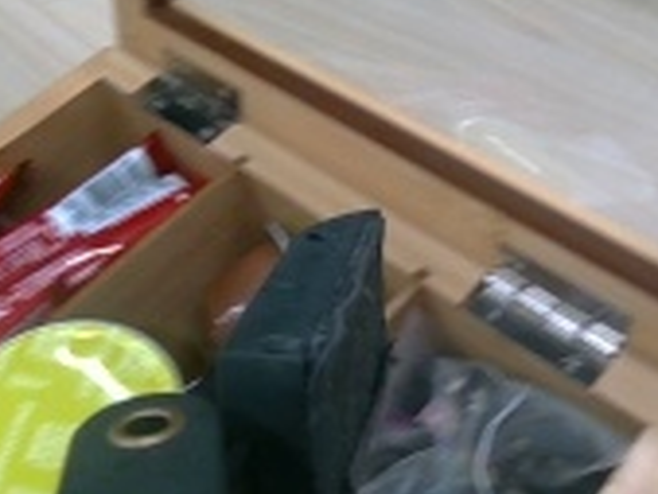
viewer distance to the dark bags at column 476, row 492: 18.8 centimeters
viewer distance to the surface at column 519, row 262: 20.4 centimeters
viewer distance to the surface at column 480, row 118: 34.5 centimeters
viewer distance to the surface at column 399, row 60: 37.7 centimeters
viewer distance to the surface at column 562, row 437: 18.7 centimeters
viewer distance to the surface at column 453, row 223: 21.5 centimeters
